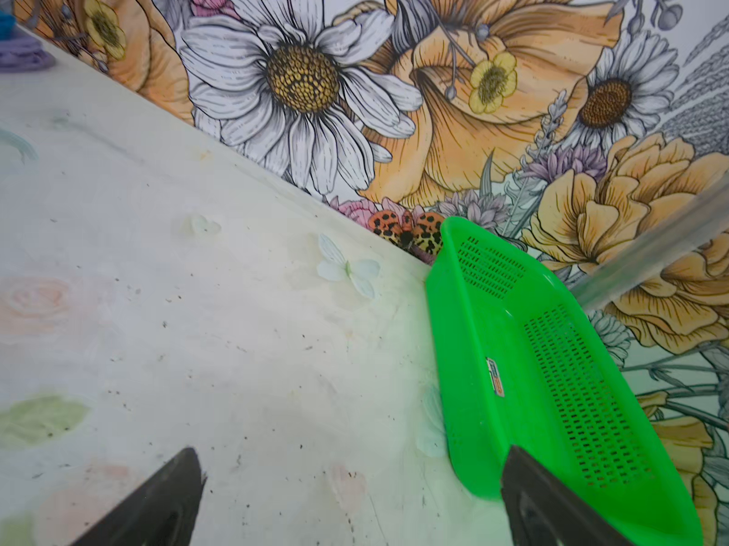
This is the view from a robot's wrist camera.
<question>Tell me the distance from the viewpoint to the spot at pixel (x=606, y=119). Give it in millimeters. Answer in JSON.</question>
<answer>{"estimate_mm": 419}</answer>
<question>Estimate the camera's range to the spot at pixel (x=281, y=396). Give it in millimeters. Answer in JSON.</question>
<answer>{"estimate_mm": 272}</answer>
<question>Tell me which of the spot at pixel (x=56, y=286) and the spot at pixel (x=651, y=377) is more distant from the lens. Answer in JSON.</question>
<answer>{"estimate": "spot at pixel (x=651, y=377)"}</answer>
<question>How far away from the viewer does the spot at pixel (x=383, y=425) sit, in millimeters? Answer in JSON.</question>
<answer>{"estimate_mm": 307}</answer>
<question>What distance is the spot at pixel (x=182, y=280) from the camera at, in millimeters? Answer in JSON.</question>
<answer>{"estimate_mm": 295}</answer>
